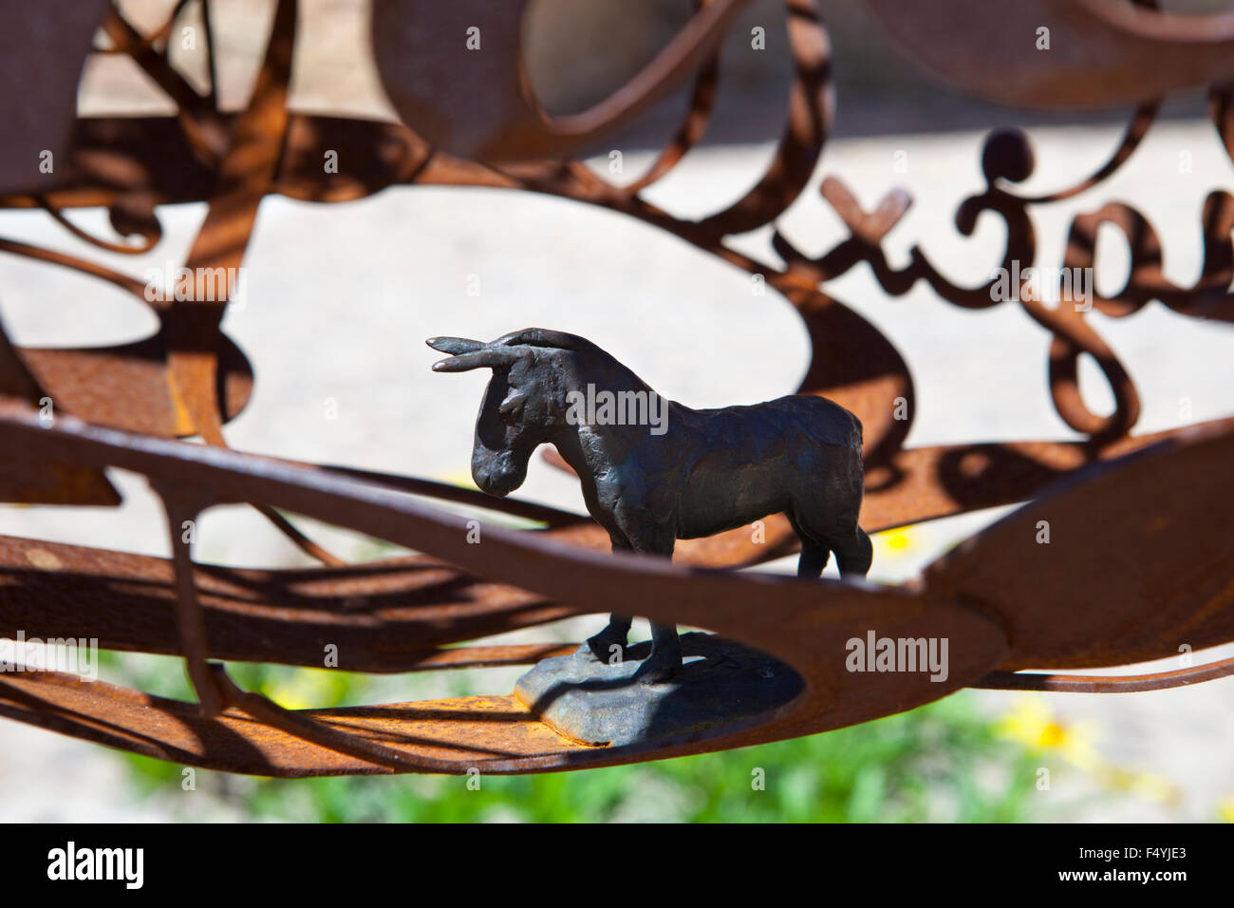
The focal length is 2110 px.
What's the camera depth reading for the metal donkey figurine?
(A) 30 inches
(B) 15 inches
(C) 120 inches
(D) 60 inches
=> A
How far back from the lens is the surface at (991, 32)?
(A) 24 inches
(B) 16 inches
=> A
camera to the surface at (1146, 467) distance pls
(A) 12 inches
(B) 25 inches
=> B
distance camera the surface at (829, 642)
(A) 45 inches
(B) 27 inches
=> B
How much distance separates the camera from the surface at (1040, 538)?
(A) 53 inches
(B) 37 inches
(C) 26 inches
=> C
